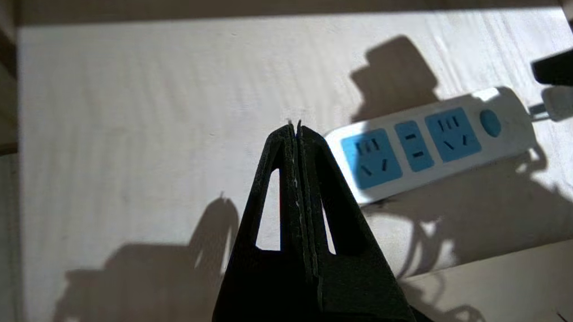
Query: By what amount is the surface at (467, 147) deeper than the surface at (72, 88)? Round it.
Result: 4 cm
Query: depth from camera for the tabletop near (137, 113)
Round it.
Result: 24 cm
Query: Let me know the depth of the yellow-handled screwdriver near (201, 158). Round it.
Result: not visible
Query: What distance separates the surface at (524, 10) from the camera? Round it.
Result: 37 cm
